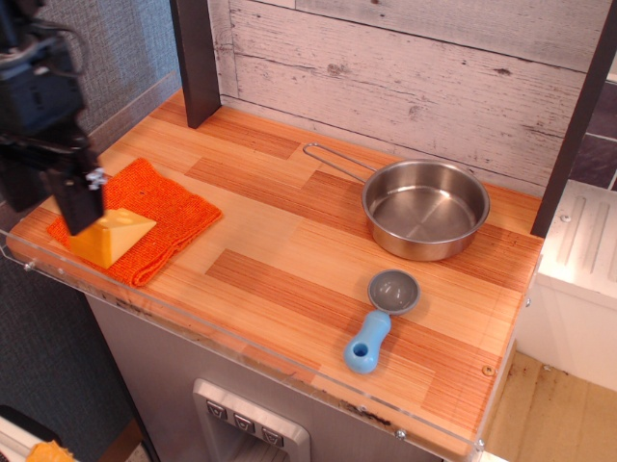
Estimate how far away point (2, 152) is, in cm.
35.8
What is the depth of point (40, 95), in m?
0.32
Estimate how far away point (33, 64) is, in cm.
31.5
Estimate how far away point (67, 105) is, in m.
0.34
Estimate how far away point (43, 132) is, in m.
0.33
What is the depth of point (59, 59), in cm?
32.8
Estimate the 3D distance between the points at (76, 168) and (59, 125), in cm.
2.7
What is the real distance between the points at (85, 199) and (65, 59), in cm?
8.1
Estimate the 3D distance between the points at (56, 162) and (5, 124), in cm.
3.3
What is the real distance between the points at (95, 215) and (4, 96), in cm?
8.5
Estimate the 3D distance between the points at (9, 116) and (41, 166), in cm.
3.6
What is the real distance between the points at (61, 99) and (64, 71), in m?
0.02
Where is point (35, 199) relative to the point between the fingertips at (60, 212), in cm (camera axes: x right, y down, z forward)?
-2.2, -0.9, 1.3
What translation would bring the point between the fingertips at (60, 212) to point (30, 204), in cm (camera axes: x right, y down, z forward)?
-2.4, -0.5, 1.1
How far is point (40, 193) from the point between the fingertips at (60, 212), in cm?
2.8
